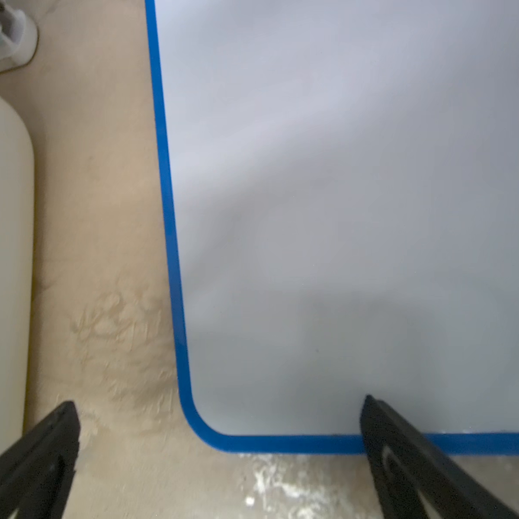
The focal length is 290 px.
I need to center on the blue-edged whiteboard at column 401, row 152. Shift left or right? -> right
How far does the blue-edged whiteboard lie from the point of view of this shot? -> 4.3 inches
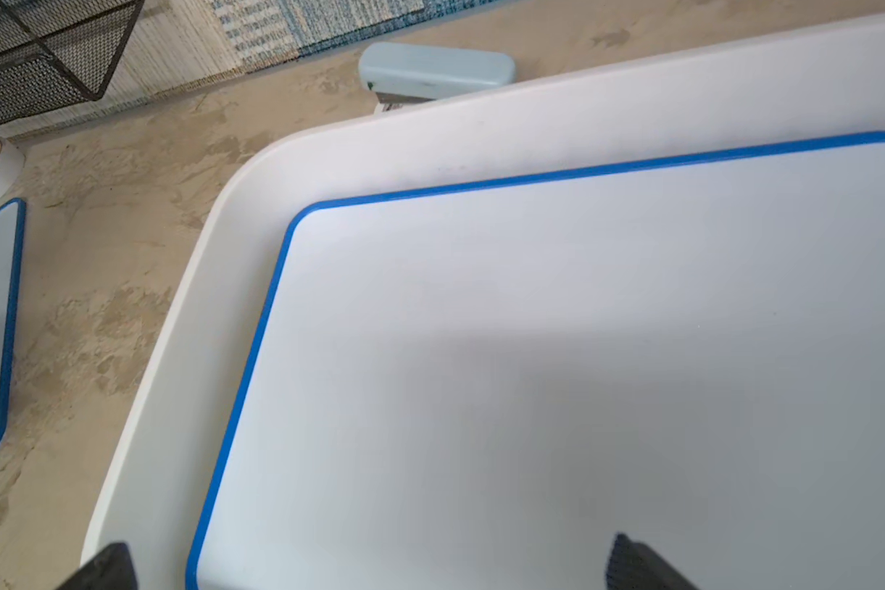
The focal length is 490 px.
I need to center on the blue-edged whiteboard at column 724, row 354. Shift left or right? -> right
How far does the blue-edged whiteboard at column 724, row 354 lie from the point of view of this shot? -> 7.6 inches
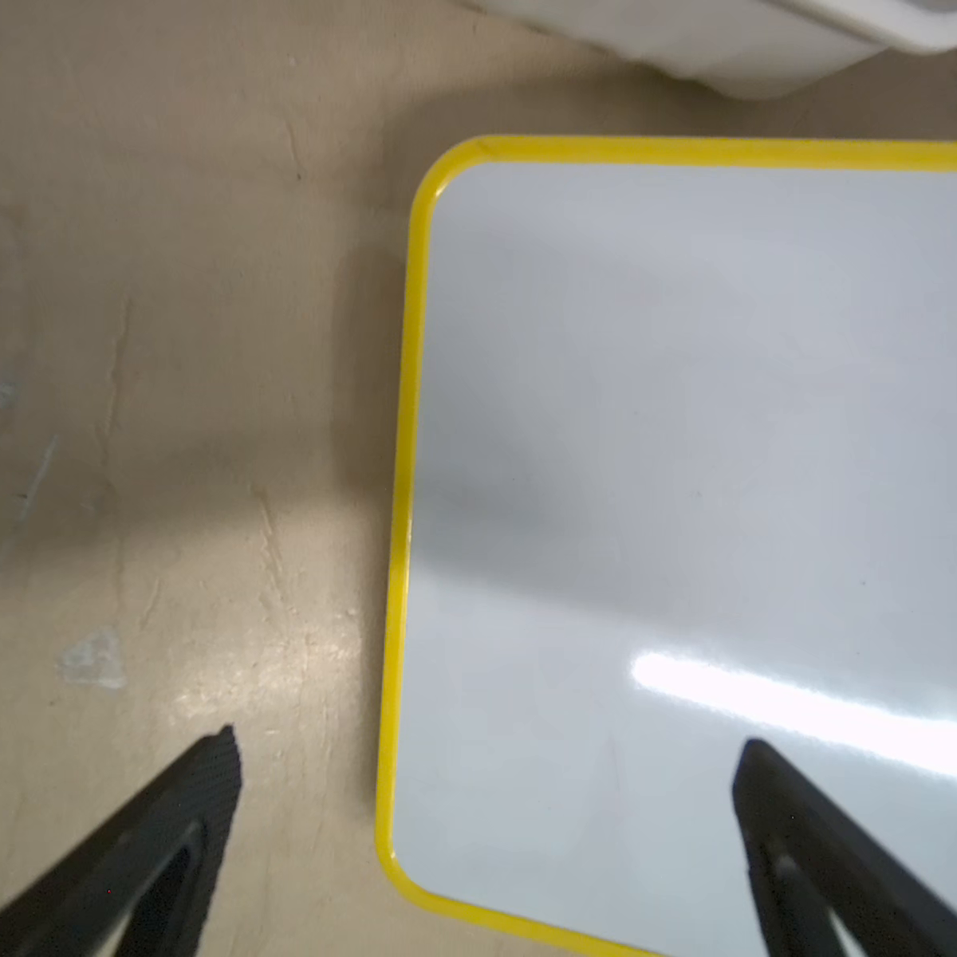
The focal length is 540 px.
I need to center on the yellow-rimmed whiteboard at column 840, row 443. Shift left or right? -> right
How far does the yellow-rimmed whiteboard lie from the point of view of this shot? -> 5.3 inches
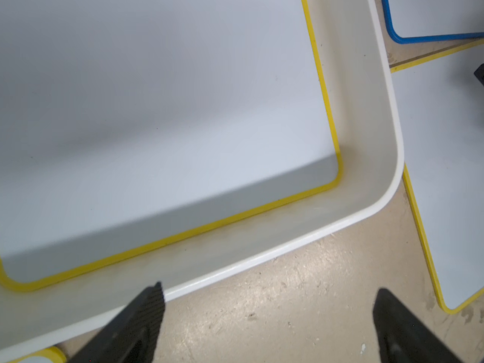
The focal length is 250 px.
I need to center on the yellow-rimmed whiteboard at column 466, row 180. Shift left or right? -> right
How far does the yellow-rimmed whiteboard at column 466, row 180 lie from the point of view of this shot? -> 13.2 inches
